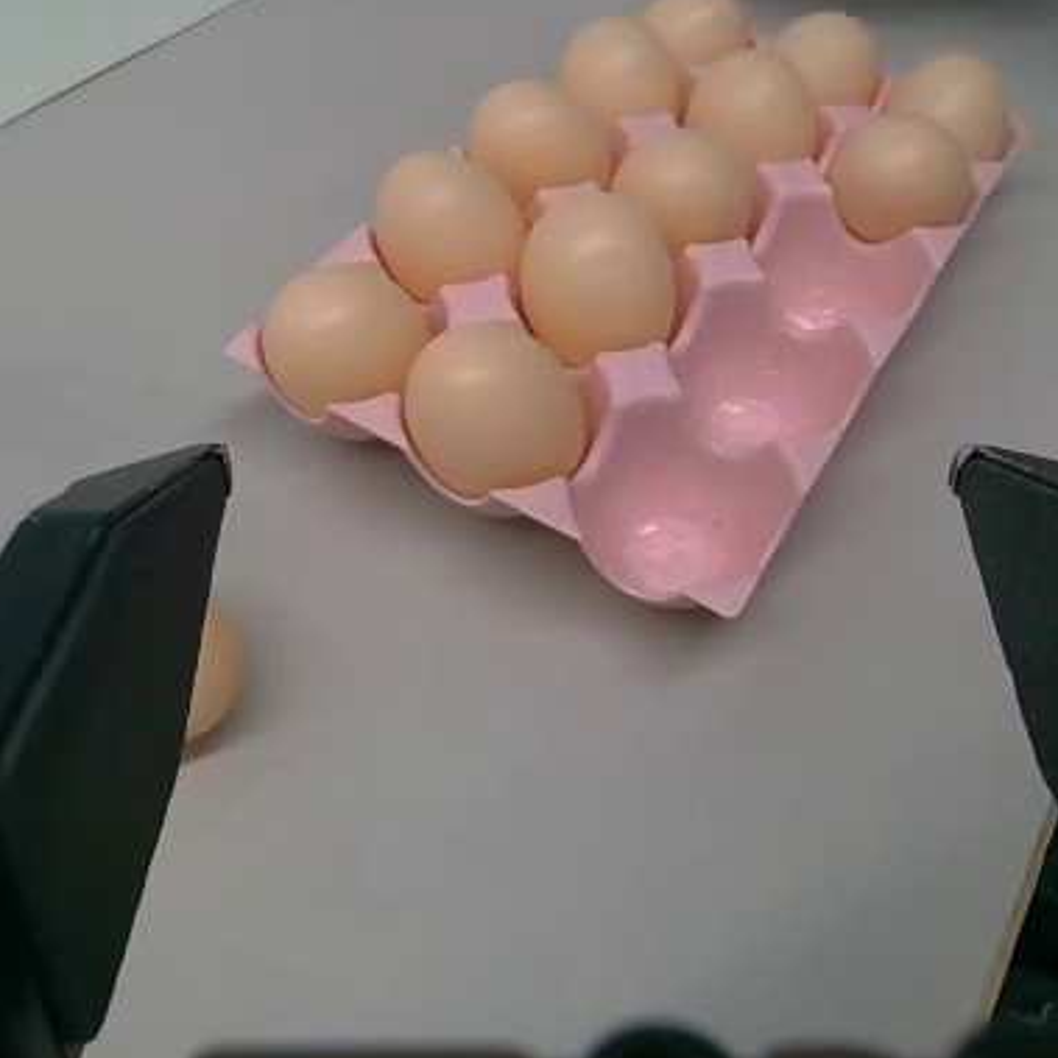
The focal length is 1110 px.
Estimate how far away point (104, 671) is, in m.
0.07
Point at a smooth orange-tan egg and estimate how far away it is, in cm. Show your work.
Pixel: (498, 411)
Edges: (407, 428), (575, 386)
Apparent span = sqrt((575 - 407)^2 + (428 - 386)^2) = 173 px
True span: about 3.8 cm
Depth = focal length * true span / apparent span = 1110 * 3.8 / 173 = 24.4 cm
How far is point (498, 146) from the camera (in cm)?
30.3
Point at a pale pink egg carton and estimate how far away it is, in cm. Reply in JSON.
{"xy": [721, 420], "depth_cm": 27.7}
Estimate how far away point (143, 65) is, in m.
0.41
